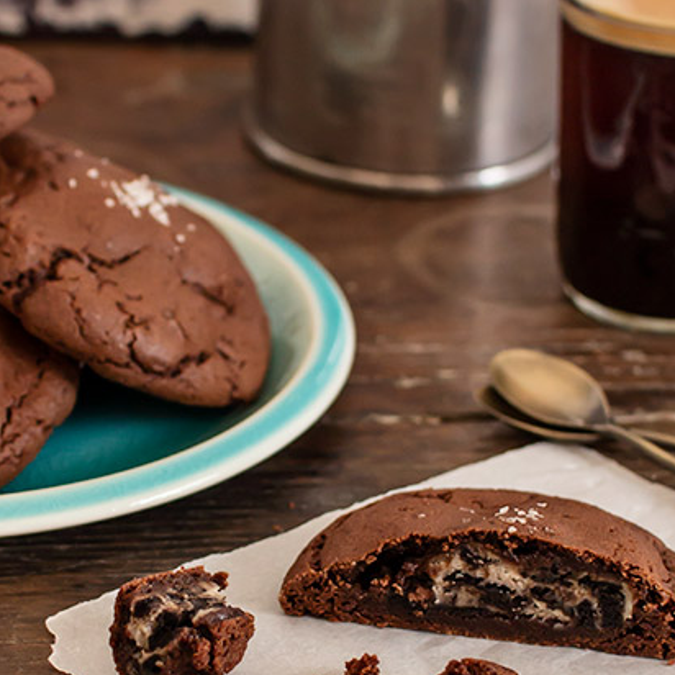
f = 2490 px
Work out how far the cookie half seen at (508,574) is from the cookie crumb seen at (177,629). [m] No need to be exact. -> Approx. 0.06 meters
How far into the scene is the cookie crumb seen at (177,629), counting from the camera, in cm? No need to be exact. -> Approx. 44 centimeters
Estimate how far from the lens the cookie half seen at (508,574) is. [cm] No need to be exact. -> Approx. 46 centimeters
